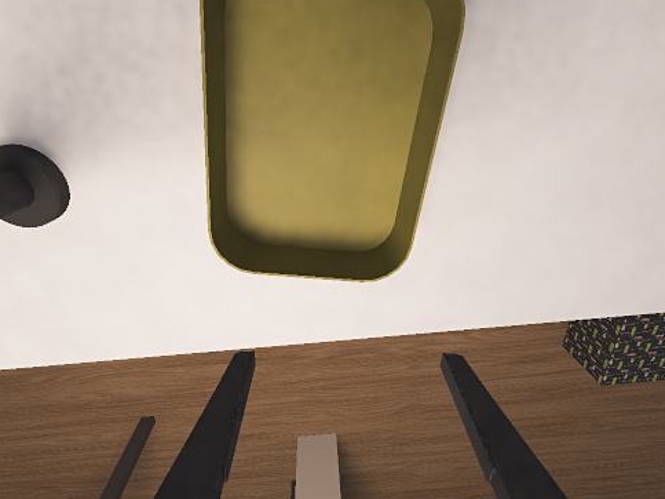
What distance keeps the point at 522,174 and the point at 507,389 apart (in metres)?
1.806

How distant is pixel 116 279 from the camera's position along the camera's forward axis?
0.436 meters

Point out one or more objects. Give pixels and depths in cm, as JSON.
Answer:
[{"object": "bin", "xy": [322, 120], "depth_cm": 36.6}]

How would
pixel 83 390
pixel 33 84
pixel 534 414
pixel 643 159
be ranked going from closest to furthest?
pixel 33 84
pixel 643 159
pixel 83 390
pixel 534 414

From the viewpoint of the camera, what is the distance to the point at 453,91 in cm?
36.4

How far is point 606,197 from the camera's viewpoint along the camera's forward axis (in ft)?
1.402

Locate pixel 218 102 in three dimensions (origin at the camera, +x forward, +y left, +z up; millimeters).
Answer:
(324, 110, 141)

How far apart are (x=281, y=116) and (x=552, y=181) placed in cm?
32.9

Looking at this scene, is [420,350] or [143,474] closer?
[420,350]

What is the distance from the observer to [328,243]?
16.86 inches

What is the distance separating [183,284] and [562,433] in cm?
243.4

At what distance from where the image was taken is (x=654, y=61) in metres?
0.364

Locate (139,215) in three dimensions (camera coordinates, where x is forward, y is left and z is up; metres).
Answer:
(0.402, 0.230, 0.041)

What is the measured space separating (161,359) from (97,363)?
0.308 metres

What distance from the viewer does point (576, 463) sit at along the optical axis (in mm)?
2161

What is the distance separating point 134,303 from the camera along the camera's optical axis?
0.453 metres

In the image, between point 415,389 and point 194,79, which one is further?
point 415,389

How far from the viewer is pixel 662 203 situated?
0.435 meters
